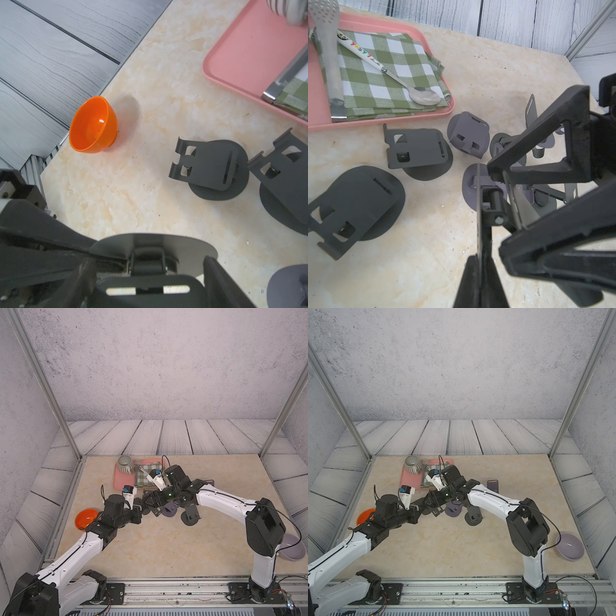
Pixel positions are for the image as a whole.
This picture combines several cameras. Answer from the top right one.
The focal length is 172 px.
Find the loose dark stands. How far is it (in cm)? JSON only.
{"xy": [356, 205], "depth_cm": 18.7}
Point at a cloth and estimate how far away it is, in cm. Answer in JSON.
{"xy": [382, 80], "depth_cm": 26.9}
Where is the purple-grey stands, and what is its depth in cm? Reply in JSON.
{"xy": [467, 133], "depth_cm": 29.6}
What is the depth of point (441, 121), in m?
0.302
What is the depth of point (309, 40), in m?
0.260
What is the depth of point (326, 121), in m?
0.222
